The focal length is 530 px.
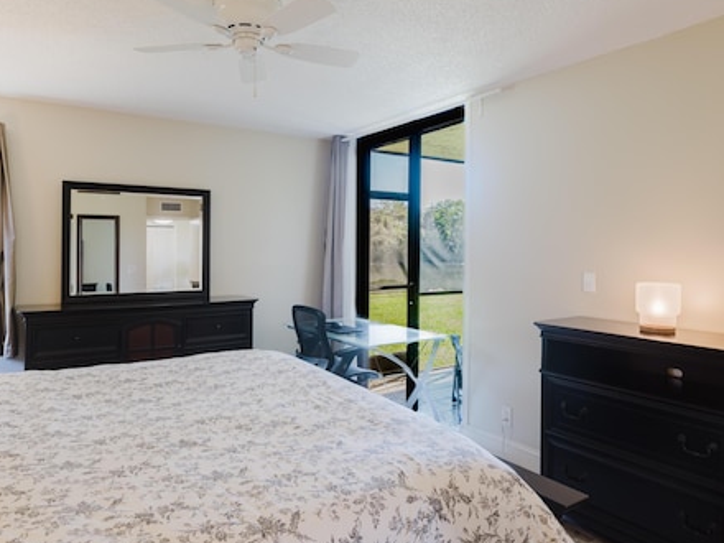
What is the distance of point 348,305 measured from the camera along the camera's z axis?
15.8 ft

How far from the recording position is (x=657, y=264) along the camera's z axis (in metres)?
2.66

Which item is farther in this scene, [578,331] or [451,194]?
[451,194]

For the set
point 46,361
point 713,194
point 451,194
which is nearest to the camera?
point 713,194

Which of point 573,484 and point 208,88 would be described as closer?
point 573,484

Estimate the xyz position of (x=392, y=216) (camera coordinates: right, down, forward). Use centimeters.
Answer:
(26, -47, 465)

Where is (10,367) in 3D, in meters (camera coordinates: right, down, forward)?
(-2.48, 0.68, 3.66)

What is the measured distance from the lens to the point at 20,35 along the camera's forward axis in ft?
8.69

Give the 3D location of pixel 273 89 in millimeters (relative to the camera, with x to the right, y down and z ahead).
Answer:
(-577, -1180, 3507)

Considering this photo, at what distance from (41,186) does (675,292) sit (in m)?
4.04

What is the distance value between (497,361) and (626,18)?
201cm

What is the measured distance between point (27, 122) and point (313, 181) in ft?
7.45

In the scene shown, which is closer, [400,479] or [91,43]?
[400,479]

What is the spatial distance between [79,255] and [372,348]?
2.31 meters

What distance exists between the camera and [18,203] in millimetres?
3730

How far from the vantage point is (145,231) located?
4125mm

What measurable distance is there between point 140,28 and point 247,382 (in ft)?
5.78

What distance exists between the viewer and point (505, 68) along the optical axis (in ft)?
10.2

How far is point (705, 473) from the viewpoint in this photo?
206 centimetres

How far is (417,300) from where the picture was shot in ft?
14.2

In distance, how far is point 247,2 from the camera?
2.16 m

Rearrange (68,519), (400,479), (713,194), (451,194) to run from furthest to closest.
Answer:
(451,194), (713,194), (400,479), (68,519)

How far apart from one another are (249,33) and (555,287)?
2.14m
